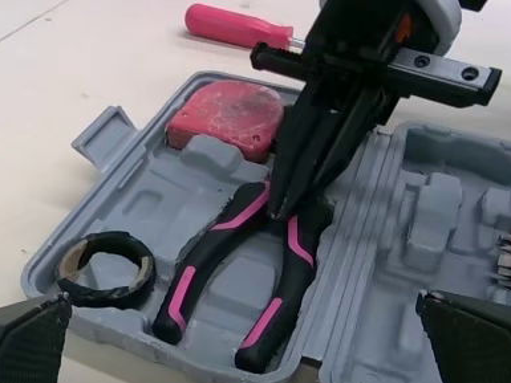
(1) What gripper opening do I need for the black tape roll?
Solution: Roughly 4.2 centimeters
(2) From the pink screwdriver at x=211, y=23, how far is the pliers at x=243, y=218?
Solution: Roughly 22.3 centimeters
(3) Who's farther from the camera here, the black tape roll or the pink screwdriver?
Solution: The pink screwdriver
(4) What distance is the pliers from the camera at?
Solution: Roughly 24.3 centimeters
